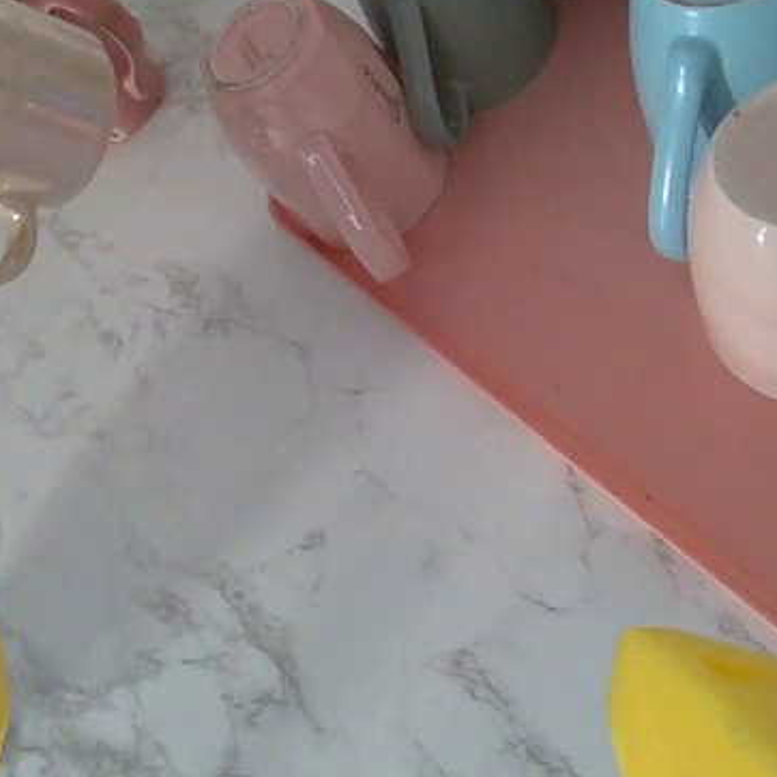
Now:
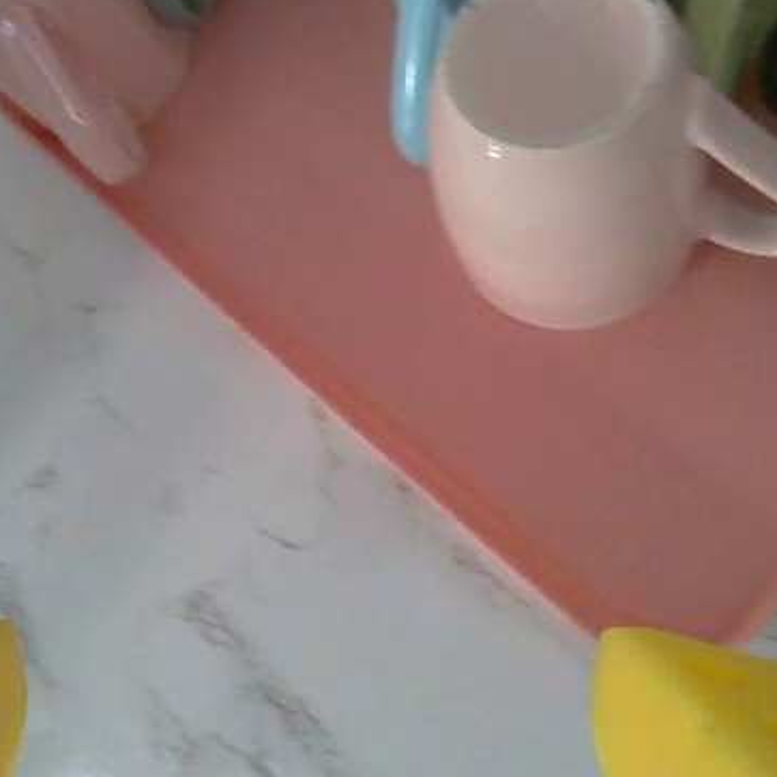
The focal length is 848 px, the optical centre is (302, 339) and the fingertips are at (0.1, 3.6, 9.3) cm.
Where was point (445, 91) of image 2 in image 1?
[714, 184]
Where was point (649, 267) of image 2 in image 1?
out of view
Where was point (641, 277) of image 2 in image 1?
out of view
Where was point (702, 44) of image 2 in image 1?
out of view
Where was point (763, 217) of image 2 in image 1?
out of view
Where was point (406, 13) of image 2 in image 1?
[663, 127]
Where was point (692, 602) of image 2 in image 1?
out of view
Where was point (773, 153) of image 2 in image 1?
out of view
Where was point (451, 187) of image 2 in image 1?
[717, 272]
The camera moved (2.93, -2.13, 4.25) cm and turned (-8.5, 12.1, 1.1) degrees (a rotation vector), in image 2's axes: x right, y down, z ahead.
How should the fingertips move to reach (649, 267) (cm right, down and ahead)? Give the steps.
Same point in image 1: out of view, so can't triangulate
Depth ≈ 24.5 cm
Right of the camera = (x − centre x) × depth ÷ focal length = (649 − 302) × 24.5 ÷ 848 = 10.0 cm
Down from the camera = (y − centre y) × depth ÷ focal length = (267 − 339) × 24.5 ÷ 848 = -2.1 cm
Offset = (right, down, depth) − fingertips = (10.0, -2.1, 24.5) − (0.1, 3.6, 9.3) = (9.9, -5.7, 15.2) cm
Between the fingers? no
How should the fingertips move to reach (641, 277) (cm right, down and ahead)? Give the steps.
Same point in image 1: out of view, so can't triangulate
Depth ≈ 24.9 cm
Right of the camera = (x − centre x) × depth ÷ focal length = (641 − 302) × 24.9 ÷ 848 = 10.0 cm
Down from the camera = (y − centre y) × depth ÷ focal length = (277 − 339) × 24.9 ÷ 848 = -1.8 cm
Offset = (right, down, depth) − fingertips = (10.0, -1.8, 24.9) − (0.1, 3.6, 9.3) = (9.9, -5.4, 15.6) cm
Between the fingers? no
